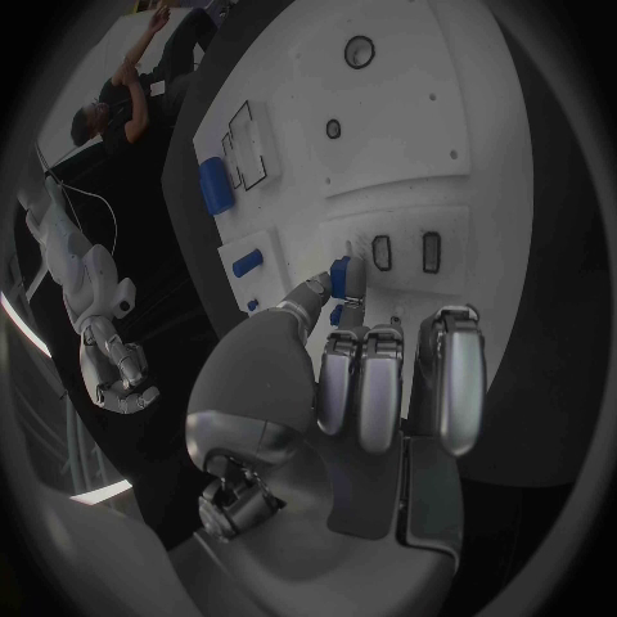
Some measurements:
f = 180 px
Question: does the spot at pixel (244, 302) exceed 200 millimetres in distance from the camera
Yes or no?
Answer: Yes

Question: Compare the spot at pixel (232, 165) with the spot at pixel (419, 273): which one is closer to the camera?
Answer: The nearer to the camera, of the spot at pixel (232, 165) and the spot at pixel (419, 273), is the spot at pixel (419, 273).

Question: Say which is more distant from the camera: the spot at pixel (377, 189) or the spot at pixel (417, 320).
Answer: Between the spot at pixel (377, 189) and the spot at pixel (417, 320), the object deeper in the scene is the spot at pixel (417, 320).

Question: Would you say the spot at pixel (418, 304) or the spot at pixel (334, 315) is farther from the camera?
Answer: Of the spot at pixel (418, 304) and the spot at pixel (334, 315), the more distant from the viewpoint is the spot at pixel (334, 315).

